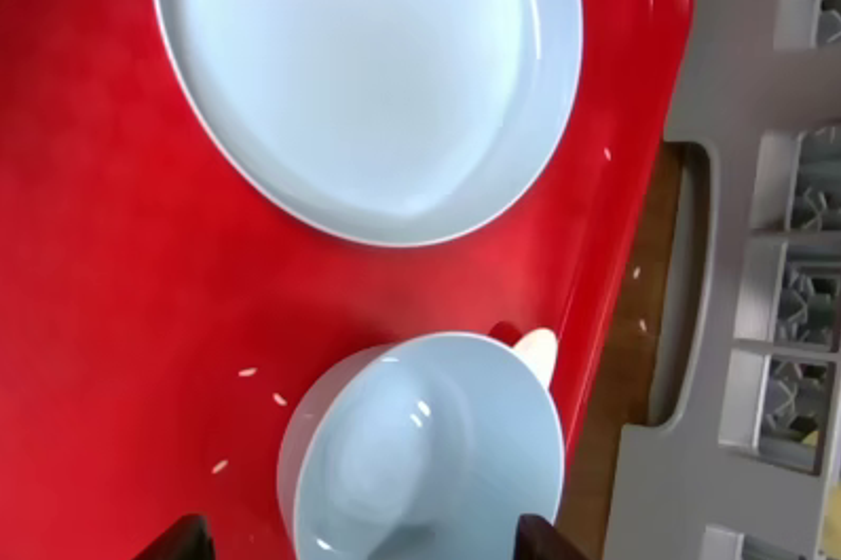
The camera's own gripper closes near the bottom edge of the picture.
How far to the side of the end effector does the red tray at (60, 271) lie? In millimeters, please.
It's 102 millimeters to the left.
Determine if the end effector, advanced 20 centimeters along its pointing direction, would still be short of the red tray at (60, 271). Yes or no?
No
